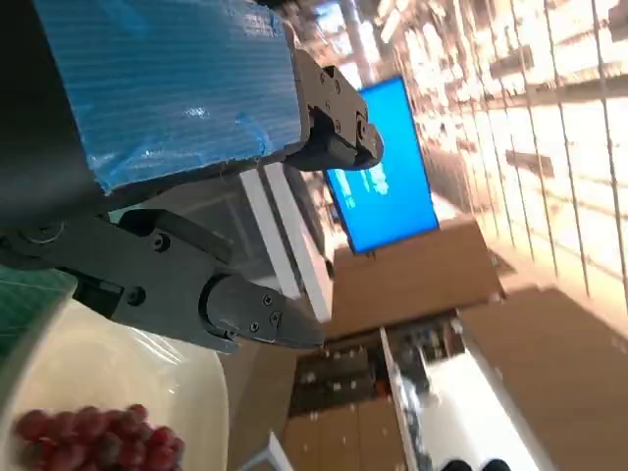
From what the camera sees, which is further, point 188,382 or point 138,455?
point 188,382

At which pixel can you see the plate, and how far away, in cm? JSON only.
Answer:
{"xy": [196, 378], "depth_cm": 39.4}

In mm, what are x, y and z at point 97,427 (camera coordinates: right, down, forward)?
(-148, 130, 261)

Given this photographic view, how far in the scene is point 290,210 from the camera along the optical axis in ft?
4.186

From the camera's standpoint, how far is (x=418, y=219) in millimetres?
1407

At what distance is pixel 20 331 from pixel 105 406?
8.9 centimetres

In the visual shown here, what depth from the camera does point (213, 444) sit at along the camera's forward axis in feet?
1.219

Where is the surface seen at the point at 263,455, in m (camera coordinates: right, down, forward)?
(-0.115, 0.511, 0.896)

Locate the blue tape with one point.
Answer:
[167, 88]

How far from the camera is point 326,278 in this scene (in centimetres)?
148.0

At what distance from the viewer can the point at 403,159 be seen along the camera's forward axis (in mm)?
1329

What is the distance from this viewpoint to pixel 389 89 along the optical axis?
1.248 meters

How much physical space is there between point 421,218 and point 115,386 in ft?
4.055

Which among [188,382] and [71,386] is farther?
[188,382]

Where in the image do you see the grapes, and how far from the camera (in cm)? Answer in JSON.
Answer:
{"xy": [93, 437], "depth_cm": 25.8}

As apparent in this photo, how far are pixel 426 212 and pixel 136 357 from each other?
3.963 feet

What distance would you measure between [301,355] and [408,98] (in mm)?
2941

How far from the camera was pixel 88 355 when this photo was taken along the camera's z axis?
306 millimetres

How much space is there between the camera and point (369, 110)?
50.38 inches
